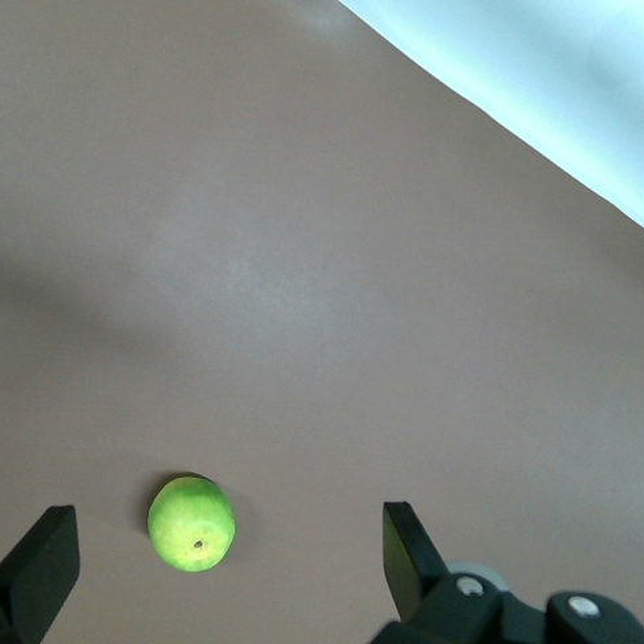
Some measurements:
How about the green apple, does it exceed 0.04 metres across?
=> yes
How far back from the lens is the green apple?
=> about 0.444 metres
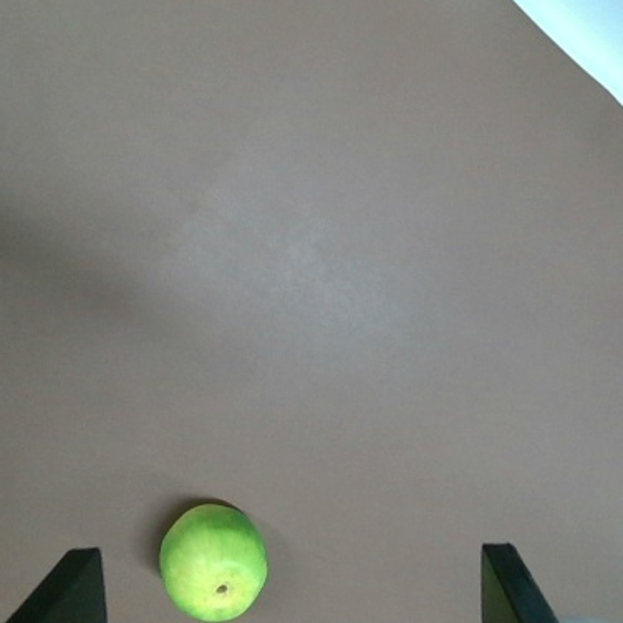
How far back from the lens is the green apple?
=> about 0.443 metres
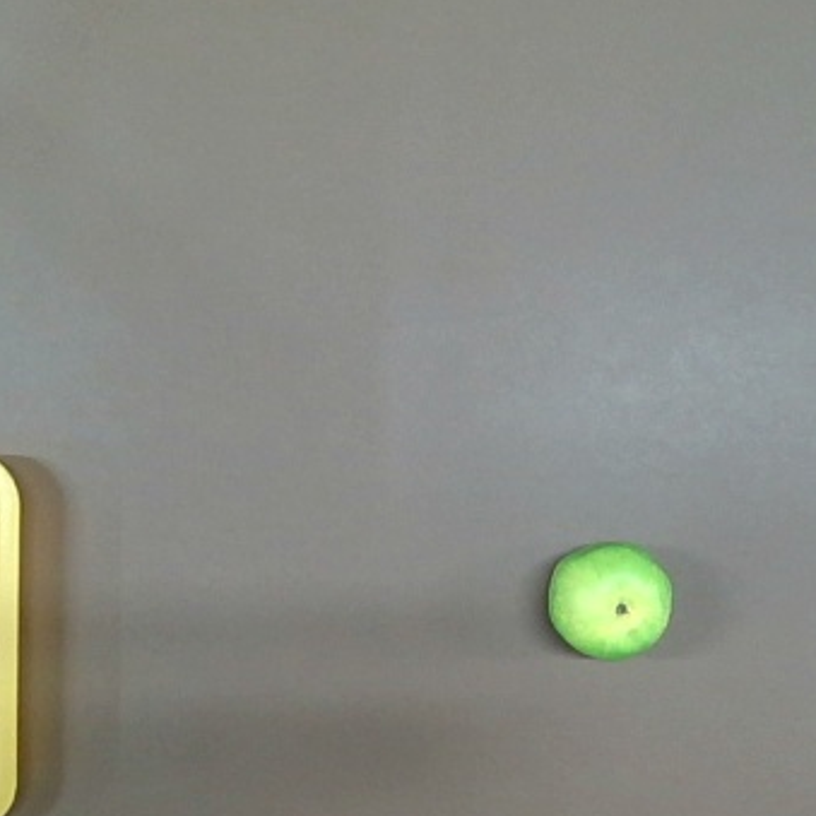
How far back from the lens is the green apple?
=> about 0.572 metres
